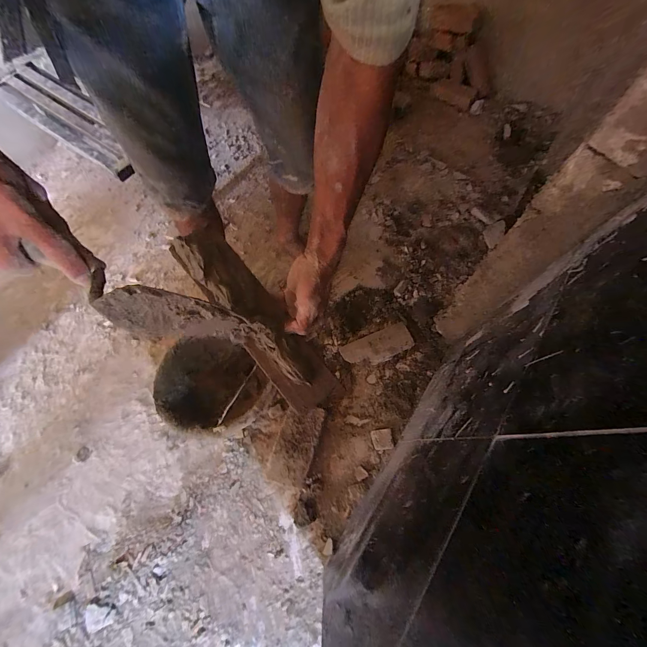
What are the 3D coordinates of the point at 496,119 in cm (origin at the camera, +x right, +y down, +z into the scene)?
(62.8, -74.1, 104.1)

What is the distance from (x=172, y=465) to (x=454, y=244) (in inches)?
39.65

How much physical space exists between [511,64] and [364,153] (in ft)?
3.542

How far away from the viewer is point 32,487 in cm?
68.2

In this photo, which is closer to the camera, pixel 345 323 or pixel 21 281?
pixel 345 323

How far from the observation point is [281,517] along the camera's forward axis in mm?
652

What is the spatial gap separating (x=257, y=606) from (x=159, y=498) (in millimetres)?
313

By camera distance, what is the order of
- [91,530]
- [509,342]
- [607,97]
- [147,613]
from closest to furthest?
[509,342], [147,613], [91,530], [607,97]

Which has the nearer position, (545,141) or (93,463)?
(93,463)

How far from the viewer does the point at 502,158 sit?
3.417ft

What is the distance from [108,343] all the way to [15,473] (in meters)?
0.359

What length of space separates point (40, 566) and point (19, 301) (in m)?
0.717

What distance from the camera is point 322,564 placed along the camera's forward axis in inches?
24.29

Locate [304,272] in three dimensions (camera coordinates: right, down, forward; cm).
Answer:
(-2.5, -6.8, 38.1)

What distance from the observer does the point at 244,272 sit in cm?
39.7

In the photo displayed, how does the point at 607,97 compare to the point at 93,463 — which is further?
the point at 607,97

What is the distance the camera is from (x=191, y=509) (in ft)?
2.119

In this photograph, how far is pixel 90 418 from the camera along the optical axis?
2.436 feet

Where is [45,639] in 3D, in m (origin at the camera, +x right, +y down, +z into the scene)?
(-0.563, 0.640, 0.580)

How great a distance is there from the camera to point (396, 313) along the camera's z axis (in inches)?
32.42

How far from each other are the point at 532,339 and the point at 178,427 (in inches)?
23.99

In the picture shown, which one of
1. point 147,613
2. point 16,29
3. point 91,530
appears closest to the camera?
point 147,613

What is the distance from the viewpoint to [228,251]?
39.8 centimetres
